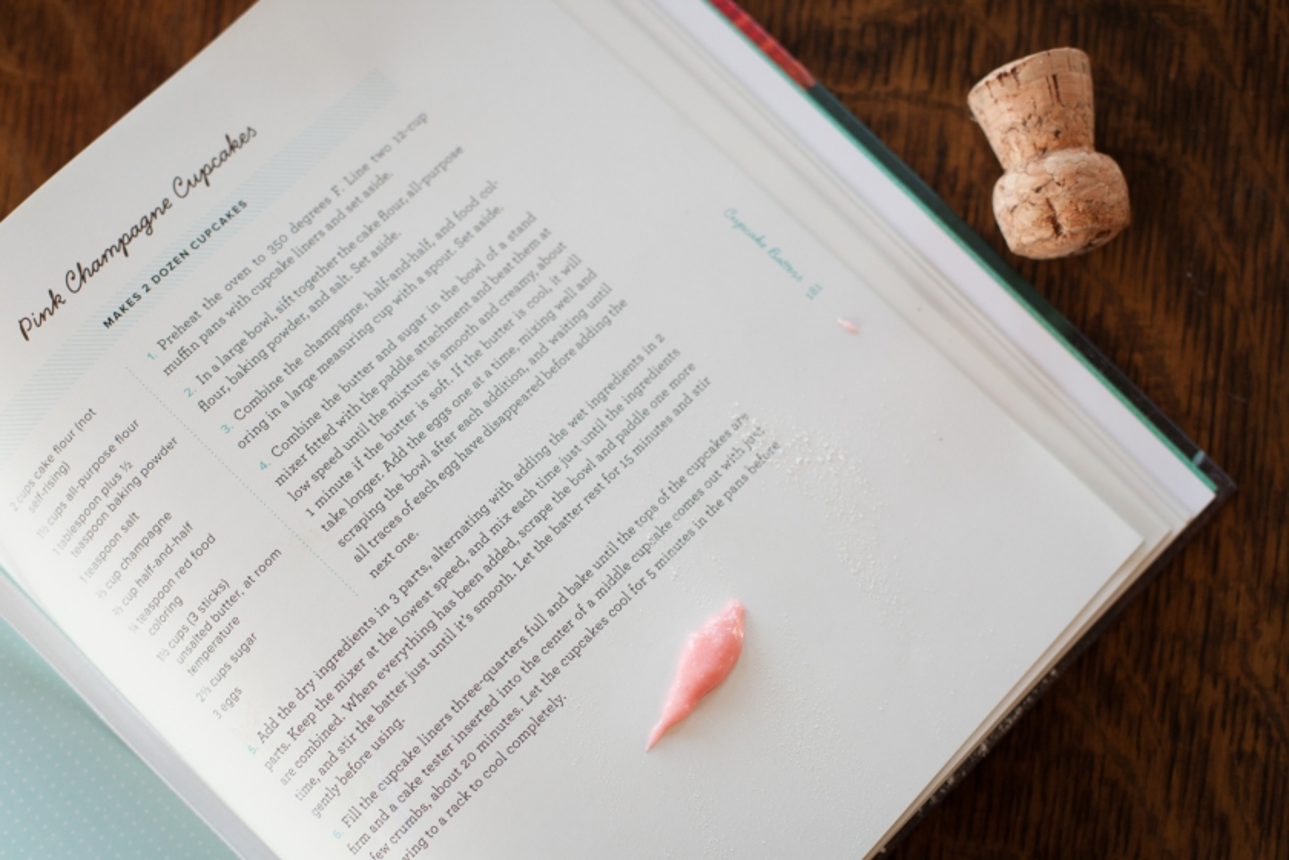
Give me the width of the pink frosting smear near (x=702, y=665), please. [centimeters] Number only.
1.1
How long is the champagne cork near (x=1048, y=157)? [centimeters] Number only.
4.5
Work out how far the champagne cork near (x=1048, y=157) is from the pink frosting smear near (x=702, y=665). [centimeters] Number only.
13.7
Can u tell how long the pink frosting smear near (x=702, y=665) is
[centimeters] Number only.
3.9
